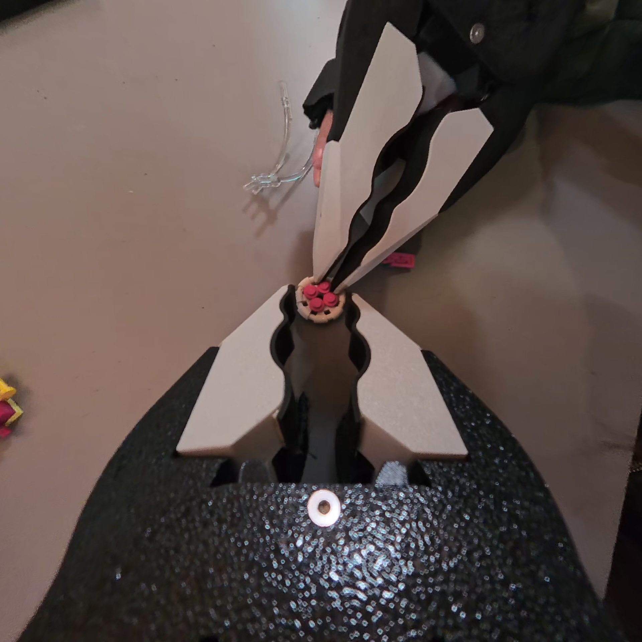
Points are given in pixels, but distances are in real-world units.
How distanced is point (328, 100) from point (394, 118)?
3.7cm

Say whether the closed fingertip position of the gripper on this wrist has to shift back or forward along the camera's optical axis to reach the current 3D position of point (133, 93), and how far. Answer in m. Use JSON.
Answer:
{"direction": "forward", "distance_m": 0.049}

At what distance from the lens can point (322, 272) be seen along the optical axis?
13.9 centimetres

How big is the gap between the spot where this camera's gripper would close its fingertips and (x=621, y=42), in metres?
0.261

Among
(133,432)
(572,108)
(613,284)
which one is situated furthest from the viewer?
(572,108)

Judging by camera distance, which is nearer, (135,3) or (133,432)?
(133,432)

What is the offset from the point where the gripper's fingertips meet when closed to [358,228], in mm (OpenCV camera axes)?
(24, -44, 21)

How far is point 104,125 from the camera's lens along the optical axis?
191 mm

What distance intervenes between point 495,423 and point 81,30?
0.390 metres

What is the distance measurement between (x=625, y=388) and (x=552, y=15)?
0.577 feet

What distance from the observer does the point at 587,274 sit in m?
0.167

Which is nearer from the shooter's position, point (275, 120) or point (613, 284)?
point (613, 284)

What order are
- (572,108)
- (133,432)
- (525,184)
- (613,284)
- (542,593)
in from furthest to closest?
(572,108) → (525,184) → (613,284) → (133,432) → (542,593)

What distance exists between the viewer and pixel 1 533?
11.5 centimetres

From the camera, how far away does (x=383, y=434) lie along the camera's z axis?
0.219ft

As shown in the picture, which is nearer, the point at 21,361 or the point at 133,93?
the point at 21,361

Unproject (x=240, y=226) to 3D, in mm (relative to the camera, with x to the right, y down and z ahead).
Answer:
(-50, -59, 169)

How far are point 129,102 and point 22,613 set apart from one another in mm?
293

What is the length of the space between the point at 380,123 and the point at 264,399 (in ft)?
0.378

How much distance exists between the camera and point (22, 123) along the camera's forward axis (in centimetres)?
18.8

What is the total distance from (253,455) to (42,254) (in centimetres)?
18.7

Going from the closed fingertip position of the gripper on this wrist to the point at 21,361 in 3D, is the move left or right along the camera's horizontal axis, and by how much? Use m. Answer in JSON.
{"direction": "left", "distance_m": 0.154}

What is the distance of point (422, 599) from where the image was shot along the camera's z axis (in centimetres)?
4.0

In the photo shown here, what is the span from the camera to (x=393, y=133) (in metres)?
0.112

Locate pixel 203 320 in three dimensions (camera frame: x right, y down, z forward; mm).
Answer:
(-65, 0, 149)

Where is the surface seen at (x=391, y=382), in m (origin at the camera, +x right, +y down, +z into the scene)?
(0.021, 0.018, 0.081)

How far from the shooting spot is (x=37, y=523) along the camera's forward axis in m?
0.117
